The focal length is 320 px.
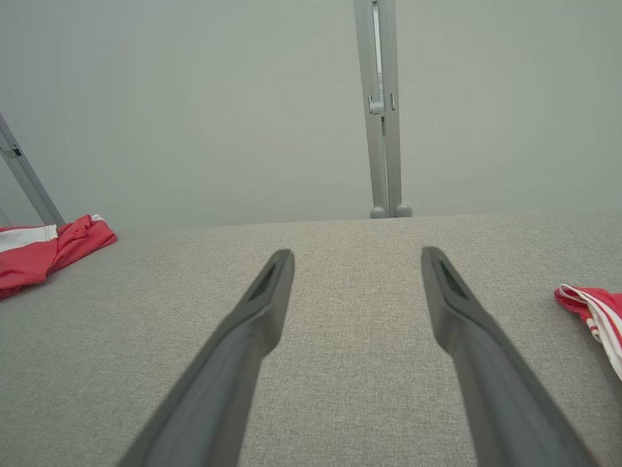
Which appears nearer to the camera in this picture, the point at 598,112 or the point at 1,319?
the point at 1,319

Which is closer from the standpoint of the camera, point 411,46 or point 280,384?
point 280,384

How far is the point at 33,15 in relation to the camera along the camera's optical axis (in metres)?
0.745

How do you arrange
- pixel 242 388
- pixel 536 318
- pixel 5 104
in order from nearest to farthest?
pixel 242 388, pixel 536 318, pixel 5 104

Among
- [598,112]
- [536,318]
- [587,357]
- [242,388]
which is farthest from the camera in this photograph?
[598,112]

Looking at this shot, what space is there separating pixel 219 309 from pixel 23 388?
0.616 ft

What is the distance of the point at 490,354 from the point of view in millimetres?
66

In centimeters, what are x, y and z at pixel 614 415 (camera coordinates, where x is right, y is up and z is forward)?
(20.2, -12.2, 18.5)

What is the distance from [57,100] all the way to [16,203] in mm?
336

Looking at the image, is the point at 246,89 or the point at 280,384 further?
the point at 246,89

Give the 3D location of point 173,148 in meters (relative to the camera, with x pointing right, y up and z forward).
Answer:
(-0.343, 0.214, 0.840)

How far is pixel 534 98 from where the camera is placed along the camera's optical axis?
60.1cm

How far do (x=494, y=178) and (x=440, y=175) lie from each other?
0.122 meters

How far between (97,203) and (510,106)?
111.4cm

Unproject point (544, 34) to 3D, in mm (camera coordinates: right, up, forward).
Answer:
(441, 379, 544)

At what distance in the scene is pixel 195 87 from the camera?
0.748 meters

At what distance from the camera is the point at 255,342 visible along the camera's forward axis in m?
0.081

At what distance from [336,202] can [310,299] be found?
510 mm

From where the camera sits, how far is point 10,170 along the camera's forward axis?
94.5 cm

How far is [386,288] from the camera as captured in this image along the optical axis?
0.326 meters

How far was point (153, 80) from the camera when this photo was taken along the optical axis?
2.500ft

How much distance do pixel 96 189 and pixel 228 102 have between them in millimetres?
503

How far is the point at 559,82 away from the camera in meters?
0.575
